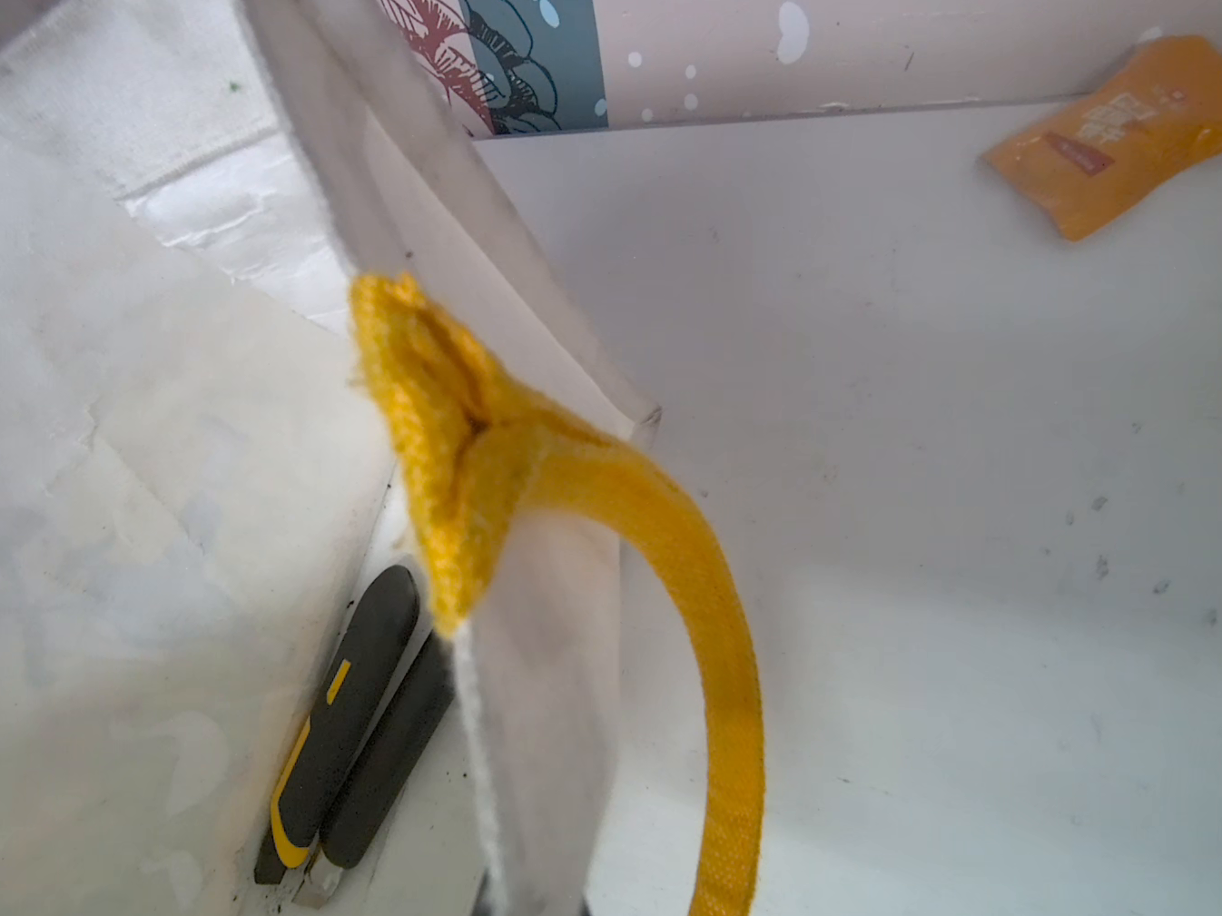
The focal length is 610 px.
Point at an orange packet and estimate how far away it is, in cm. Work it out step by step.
Location: (1128, 134)
Edges: (1106, 82), (1163, 183)
Apparent size = sqrt((1163 - 1106)^2 + (183 - 82)^2) = 116 px
True size: about 5.3 cm
Depth = focal length * true size / apparent size = 610 * 5.3 / 116 = 27.9 cm
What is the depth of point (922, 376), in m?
0.280
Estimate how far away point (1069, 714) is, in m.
0.226
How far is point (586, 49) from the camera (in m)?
0.402
